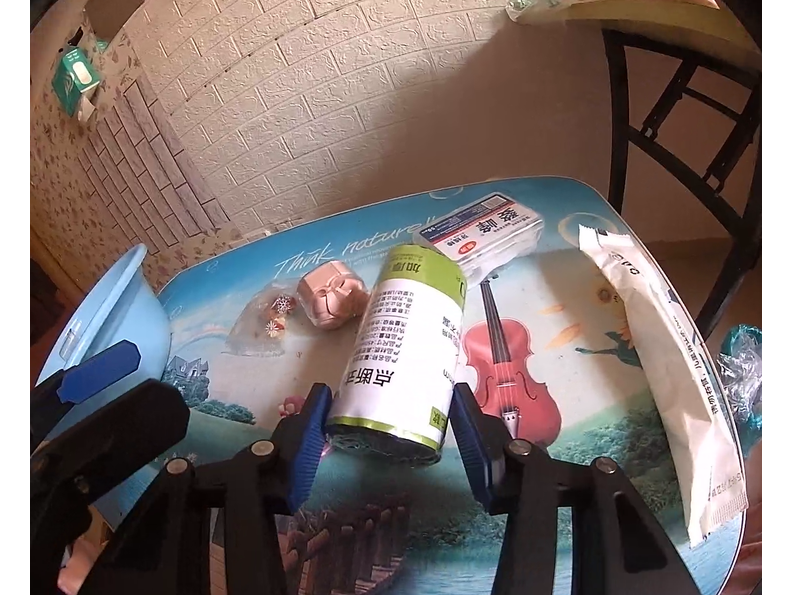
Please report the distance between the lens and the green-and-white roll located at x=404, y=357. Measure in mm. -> 103 mm
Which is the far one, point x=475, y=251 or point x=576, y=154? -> point x=576, y=154
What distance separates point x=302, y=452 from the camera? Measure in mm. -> 76 mm
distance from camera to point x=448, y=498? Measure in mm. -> 102 mm
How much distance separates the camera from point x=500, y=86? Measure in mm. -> 506 mm
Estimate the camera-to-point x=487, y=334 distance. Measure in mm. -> 156 mm
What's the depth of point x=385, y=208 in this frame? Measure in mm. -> 292 mm
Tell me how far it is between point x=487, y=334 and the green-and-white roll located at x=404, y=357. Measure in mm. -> 70 mm
